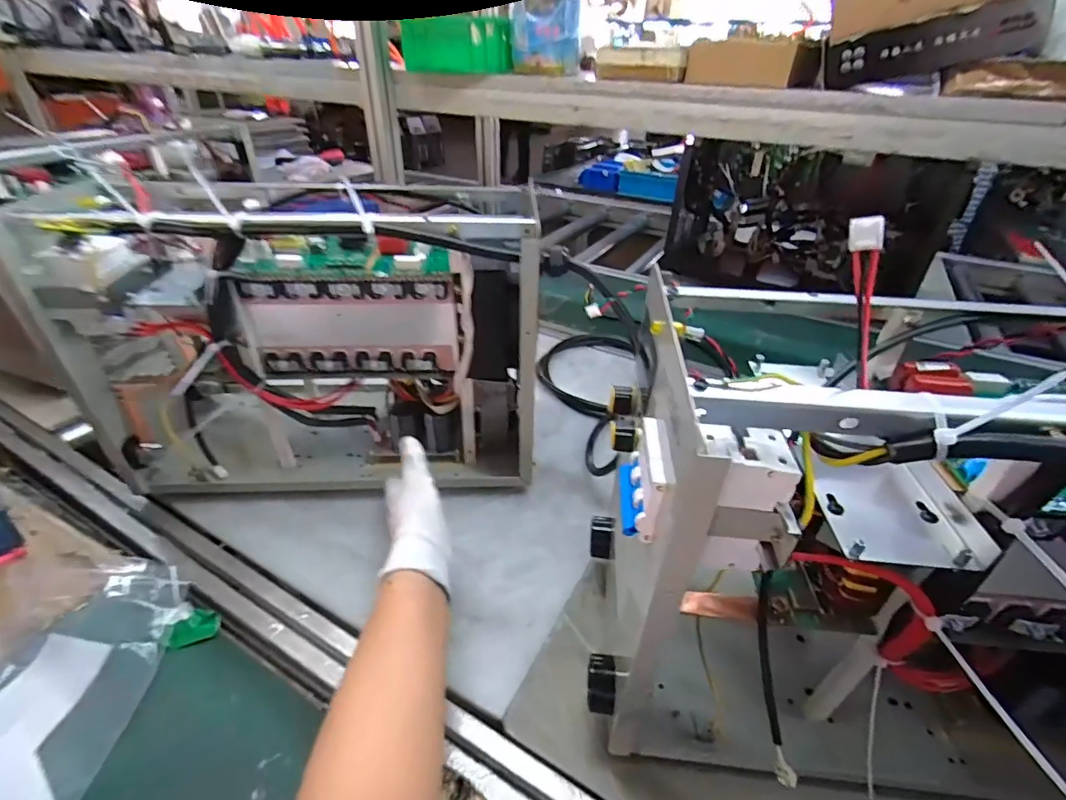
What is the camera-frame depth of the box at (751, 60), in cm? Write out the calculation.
Opposite edges: (685, 64), (820, 64)
Actual size parallel to the image plane ~ 17.9 cm
Size in the image = 820 - 685 = 135 px
Focal length ~ 490 px
Distance from the camera = focal length * actual size / size in the image = 490 * 17.9 / 135 = 65.0 cm
